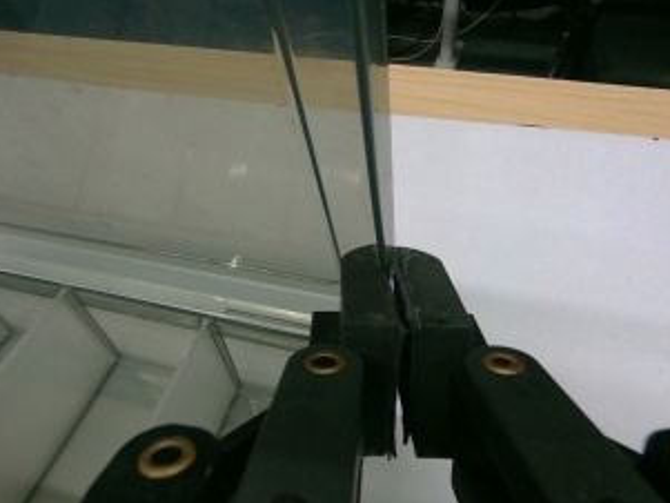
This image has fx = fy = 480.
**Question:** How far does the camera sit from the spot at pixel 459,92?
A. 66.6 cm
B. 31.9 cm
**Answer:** B

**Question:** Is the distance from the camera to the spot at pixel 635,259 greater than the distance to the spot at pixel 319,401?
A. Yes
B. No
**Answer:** A

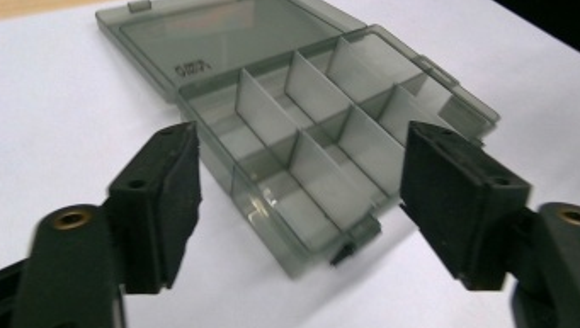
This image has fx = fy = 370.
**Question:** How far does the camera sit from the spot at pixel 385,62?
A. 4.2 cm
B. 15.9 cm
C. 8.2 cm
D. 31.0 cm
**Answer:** D

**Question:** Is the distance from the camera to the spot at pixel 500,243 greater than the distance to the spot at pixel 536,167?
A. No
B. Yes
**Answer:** A

